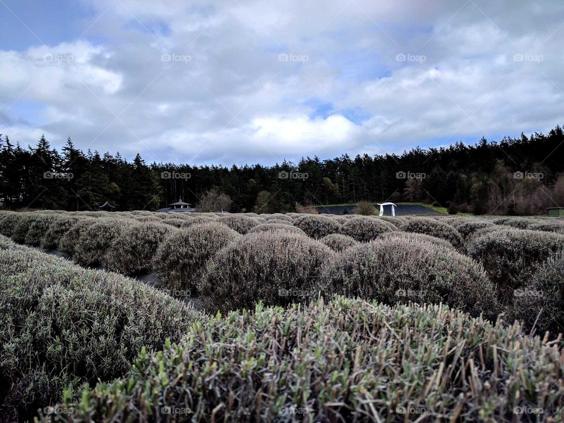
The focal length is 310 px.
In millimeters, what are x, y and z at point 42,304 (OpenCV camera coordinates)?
(-2538, 981, 3303)

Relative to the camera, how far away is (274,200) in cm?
6338

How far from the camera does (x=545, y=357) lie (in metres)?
1.51

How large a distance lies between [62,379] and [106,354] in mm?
379

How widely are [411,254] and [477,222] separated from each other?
10037 mm

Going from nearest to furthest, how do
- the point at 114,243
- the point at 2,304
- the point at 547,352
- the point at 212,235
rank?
1. the point at 547,352
2. the point at 2,304
3. the point at 212,235
4. the point at 114,243

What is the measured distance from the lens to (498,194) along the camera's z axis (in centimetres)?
4697

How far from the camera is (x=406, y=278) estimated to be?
4.04 meters

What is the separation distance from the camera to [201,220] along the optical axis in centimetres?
1168

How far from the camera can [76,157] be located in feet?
180

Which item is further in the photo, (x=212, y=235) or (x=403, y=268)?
(x=212, y=235)

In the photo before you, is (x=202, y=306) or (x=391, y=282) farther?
(x=202, y=306)

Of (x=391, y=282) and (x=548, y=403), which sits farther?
(x=391, y=282)

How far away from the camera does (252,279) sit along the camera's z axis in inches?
197

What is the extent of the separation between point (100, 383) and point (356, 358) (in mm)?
1171

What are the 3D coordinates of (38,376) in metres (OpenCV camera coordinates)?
(-2.22, 1.50, 2.83)

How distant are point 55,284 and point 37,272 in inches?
18.1

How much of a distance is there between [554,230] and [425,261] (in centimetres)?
966

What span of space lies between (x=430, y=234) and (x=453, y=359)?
405 inches

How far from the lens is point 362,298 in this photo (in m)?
3.95

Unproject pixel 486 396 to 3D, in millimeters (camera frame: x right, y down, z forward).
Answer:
(840, 761, 1278)

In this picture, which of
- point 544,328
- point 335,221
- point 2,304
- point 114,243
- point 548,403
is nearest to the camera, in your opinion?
point 548,403

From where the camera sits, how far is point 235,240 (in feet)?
19.4
